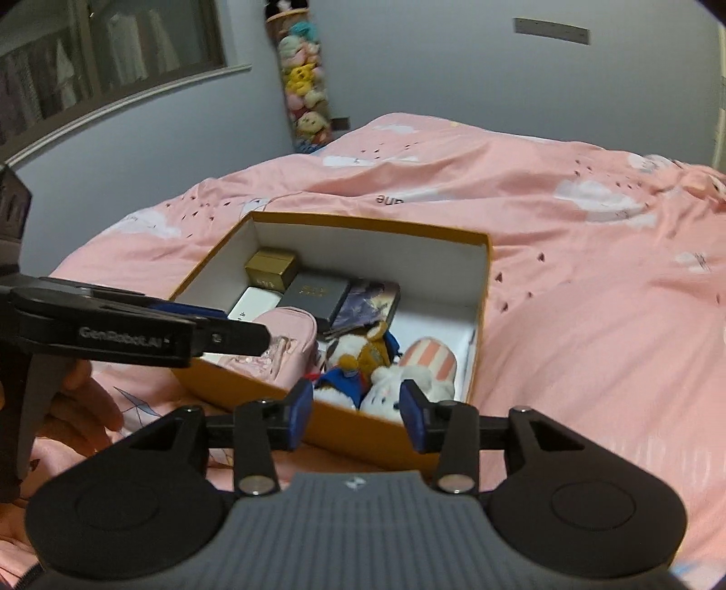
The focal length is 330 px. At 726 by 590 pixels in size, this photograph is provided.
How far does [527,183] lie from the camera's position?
21.33 inches

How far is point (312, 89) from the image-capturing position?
1.78 m

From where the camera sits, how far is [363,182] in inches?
24.68

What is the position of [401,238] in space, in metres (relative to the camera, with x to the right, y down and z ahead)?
(0.048, -0.075, 0.365)

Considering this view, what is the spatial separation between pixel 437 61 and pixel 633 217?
62.68 inches

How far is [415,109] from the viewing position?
1.77 metres

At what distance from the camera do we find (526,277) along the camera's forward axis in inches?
16.25

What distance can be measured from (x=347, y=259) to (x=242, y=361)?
7.08 inches

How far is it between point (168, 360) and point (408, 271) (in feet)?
1.04

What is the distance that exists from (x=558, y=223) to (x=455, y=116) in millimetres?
1584

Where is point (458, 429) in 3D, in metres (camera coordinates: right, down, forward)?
(0.026, 0.032, 0.082)

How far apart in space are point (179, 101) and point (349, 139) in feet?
3.38

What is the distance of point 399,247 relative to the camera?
0.38 metres

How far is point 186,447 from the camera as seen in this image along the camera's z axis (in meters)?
0.07

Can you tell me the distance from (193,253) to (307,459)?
35.0cm

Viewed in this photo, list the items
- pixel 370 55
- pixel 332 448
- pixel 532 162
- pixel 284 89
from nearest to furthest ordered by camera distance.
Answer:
pixel 332 448, pixel 532 162, pixel 370 55, pixel 284 89

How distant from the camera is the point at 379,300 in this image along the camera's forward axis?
402mm

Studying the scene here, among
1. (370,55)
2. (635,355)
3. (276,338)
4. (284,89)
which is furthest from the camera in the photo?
(284,89)

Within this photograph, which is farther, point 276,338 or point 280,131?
point 280,131

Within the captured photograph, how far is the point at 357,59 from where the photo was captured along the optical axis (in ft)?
5.49

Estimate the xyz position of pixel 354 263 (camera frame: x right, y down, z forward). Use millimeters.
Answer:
(-4, -54, 417)

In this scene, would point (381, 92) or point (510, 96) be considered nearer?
point (510, 96)

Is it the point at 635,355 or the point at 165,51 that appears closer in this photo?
the point at 635,355
